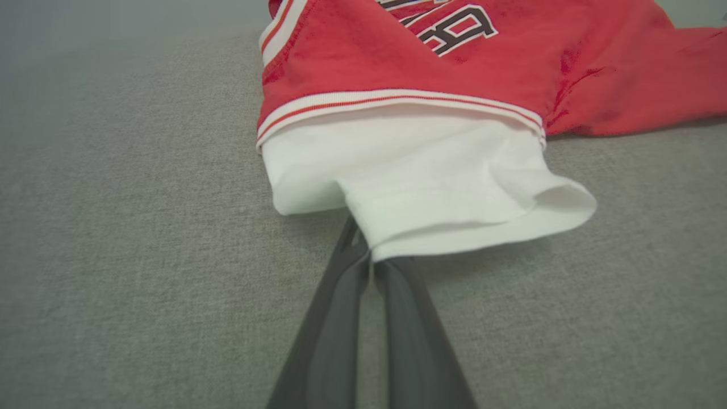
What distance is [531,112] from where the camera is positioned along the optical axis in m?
0.139

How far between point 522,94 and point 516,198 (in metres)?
0.080

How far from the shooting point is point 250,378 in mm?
101

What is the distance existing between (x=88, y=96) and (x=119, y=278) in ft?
0.602

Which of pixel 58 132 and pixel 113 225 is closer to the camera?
pixel 113 225

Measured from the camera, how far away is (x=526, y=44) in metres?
0.185

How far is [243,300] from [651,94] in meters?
0.276

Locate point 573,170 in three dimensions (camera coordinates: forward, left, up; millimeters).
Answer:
(152, -118, 14)

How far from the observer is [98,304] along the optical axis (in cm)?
11.4

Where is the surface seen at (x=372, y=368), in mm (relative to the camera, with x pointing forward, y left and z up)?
(102, -4, -64)

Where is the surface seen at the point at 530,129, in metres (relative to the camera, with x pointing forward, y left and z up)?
(0.133, -0.082, 0.032)

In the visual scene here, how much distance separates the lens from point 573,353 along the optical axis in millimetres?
105

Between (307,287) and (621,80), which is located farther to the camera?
(621,80)

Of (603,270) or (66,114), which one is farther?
(66,114)

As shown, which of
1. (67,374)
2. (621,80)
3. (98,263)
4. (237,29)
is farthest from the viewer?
(237,29)

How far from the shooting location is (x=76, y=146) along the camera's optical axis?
17.2 centimetres

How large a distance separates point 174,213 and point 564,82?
24.5 cm

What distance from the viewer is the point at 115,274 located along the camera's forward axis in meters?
0.121

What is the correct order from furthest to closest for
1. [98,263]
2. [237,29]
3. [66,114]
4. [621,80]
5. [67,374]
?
[237,29] → [66,114] → [621,80] → [98,263] → [67,374]

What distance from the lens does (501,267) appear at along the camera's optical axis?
0.122 meters

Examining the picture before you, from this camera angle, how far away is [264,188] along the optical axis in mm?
147

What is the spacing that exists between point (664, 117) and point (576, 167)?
0.085 metres

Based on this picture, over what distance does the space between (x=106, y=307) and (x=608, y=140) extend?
0.277m
